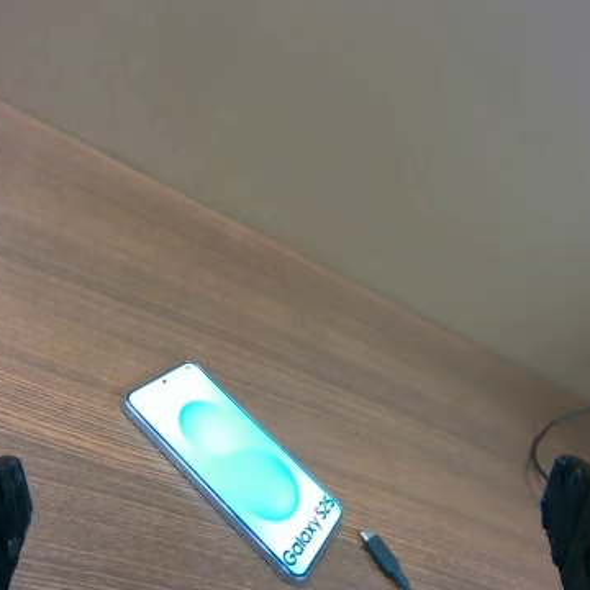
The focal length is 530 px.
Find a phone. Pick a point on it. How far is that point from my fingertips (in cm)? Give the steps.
Where the fingertips would meet: pixel (286, 484), depth ≈ 9.5 cm
Phone: pixel (269, 499), depth ≈ 31.3 cm
Forward = object depth − fingertip depth = 31.3 − 9.5 = 21.8 cm
Right of the fingertips ≈ -1.2 cm
Down from the fingertips ≈ 8.6 cm
Straight-line distance = √(forward² + right² + down²) = √(21.8² + (-1.2)² + 8.6²) = 23.5 cm
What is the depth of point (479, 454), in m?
0.510
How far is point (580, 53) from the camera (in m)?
0.542
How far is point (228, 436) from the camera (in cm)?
33.3
